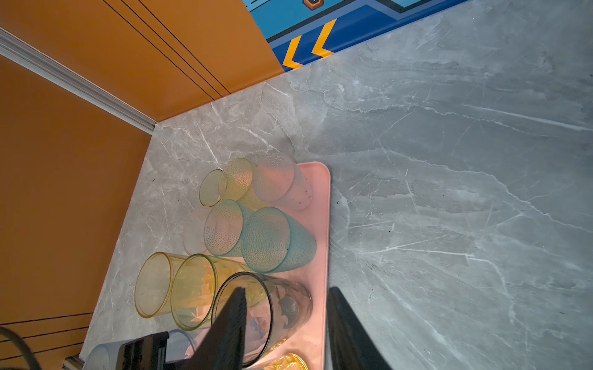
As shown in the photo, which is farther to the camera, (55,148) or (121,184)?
(121,184)

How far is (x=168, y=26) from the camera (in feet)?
1.602

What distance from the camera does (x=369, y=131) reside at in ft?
1.248

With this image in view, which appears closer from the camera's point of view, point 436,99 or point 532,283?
point 532,283

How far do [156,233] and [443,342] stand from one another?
0.647 metres

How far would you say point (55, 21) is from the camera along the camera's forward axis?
0.498 m

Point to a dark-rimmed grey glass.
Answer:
(267, 306)

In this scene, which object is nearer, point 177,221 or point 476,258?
point 476,258

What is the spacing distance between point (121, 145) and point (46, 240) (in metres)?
0.331

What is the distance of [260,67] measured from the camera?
0.570 m

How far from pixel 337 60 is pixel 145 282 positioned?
1.790 feet

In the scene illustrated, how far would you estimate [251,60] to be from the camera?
0.554 metres

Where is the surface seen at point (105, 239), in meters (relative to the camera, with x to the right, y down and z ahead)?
(-0.597, 0.178, 0.674)

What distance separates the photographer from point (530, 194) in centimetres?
25.4

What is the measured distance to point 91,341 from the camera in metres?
0.559

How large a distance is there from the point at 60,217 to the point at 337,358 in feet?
2.791

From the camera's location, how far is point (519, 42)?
31.3 centimetres

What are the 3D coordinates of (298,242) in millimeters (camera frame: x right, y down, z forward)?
(11, 75, 271)
